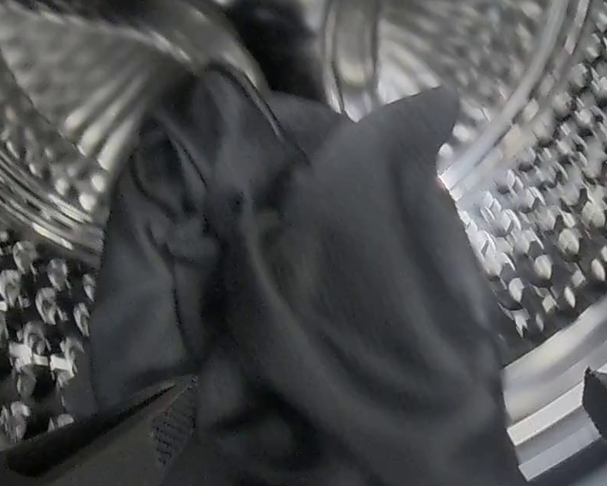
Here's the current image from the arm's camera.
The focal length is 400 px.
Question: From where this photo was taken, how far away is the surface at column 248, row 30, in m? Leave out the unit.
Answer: 0.199

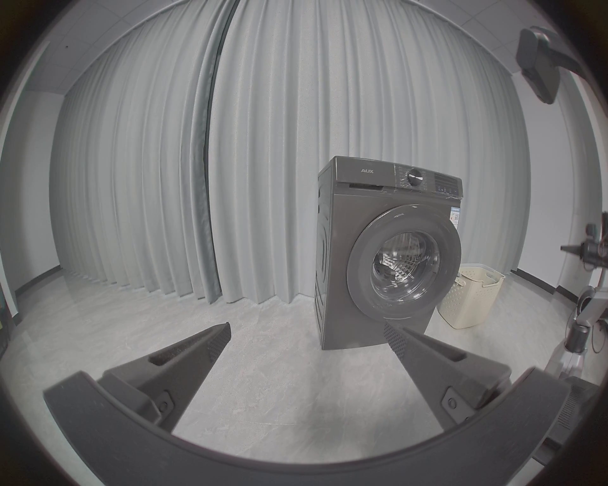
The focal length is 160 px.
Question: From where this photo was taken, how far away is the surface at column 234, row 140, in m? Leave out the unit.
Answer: 0.828

